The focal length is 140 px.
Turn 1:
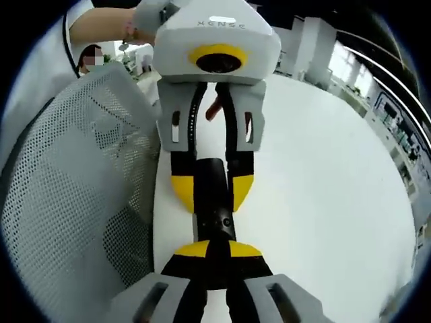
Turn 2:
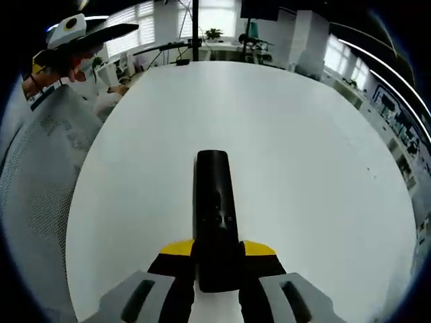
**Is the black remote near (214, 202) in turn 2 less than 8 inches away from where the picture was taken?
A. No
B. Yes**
B

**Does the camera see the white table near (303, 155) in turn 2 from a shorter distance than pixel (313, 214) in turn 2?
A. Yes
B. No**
B

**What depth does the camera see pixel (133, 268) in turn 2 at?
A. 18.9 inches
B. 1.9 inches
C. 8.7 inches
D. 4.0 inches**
D

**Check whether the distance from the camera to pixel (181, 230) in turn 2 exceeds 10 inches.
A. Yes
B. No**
B

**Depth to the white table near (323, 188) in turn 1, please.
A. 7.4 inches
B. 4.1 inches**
A

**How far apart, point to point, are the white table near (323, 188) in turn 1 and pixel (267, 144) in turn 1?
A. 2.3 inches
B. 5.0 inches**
B

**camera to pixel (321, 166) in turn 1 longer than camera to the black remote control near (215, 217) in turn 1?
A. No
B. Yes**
B

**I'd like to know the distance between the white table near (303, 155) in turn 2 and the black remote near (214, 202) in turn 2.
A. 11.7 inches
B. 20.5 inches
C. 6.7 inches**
C

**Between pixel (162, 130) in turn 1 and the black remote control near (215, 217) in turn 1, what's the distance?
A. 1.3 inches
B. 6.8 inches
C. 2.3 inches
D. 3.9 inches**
D

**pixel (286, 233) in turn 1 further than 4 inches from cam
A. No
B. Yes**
B

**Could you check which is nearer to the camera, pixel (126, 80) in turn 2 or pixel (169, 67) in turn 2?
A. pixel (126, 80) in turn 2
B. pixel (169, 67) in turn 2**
B

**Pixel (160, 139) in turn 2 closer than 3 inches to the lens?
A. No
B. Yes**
A

